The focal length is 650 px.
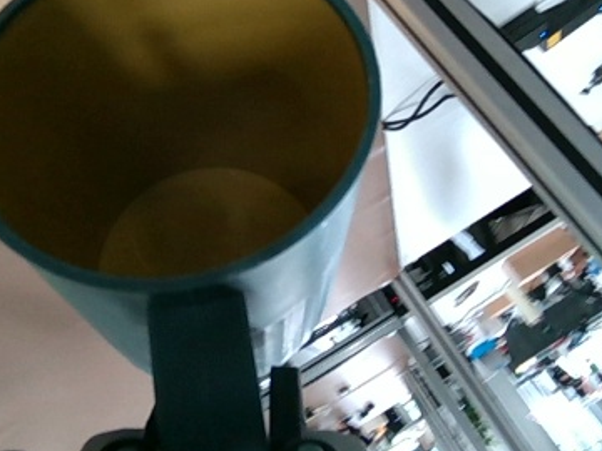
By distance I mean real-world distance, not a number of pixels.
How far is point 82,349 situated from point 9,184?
0.955 metres

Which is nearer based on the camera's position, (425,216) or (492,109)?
(492,109)

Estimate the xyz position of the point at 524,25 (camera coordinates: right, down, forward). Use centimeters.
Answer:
(30.7, -27.5, 88.7)

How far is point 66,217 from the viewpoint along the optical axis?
0.539 feet

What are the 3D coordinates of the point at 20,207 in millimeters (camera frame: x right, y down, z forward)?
(-60, -4, 136)

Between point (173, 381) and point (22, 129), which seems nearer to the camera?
point (173, 381)

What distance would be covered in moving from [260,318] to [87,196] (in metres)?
0.073

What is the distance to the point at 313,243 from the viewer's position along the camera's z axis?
0.115 m

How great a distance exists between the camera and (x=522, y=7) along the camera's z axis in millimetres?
866

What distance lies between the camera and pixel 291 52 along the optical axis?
0.504 ft

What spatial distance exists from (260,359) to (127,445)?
4.5 cm

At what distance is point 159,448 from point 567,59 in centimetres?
114.2

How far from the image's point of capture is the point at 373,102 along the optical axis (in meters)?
0.122

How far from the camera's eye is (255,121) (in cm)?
18.6

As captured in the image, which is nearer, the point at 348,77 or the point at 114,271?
the point at 348,77

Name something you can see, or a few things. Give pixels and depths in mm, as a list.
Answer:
- handle (204, 376): 110 mm
- cup (168, 109): 180 mm

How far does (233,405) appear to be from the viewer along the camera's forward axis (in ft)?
0.365

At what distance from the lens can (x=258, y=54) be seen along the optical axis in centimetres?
16.0
